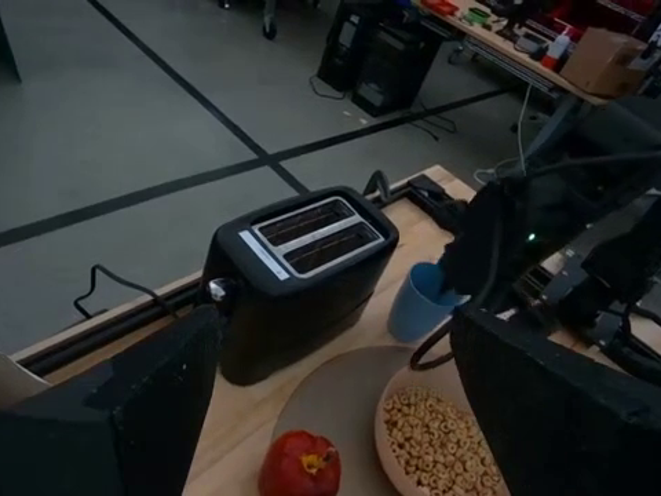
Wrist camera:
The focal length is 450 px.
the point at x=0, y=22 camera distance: 2.07 m
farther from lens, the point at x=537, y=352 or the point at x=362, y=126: The point at x=362, y=126
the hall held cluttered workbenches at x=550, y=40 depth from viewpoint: 2.73 m
